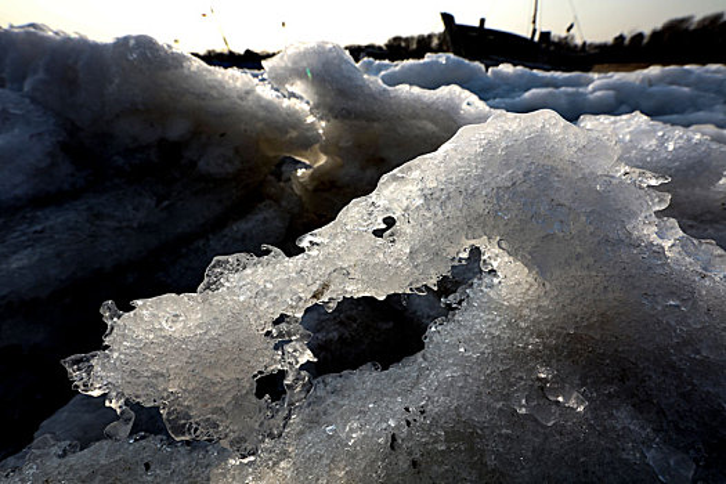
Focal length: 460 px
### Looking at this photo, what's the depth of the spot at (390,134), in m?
Approximately 0.446 metres.

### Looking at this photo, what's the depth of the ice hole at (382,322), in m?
Approximately 0.307 metres.

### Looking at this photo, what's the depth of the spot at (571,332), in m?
Approximately 0.211 metres.

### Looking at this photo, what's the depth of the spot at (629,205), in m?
Approximately 0.217 metres.

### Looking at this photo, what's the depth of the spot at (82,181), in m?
Approximately 0.382 metres.

